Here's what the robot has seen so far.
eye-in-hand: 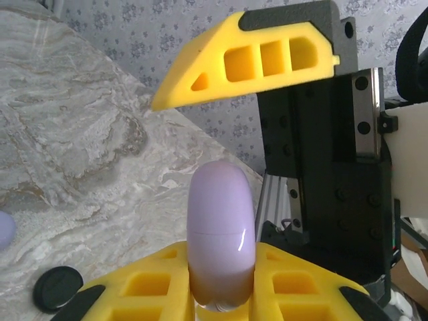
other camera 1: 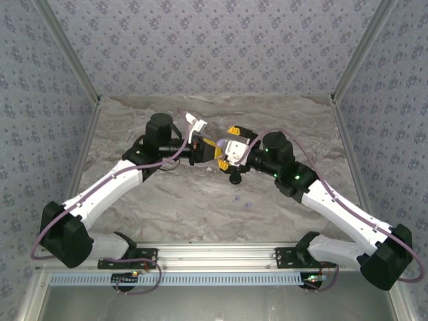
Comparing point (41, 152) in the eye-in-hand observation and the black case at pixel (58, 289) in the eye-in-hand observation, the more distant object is point (41, 152) in the eye-in-hand observation.
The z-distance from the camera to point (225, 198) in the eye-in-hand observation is seventy-three millimetres.
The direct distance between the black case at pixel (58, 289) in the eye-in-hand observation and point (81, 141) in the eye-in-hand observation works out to two hundred forty-four millimetres.
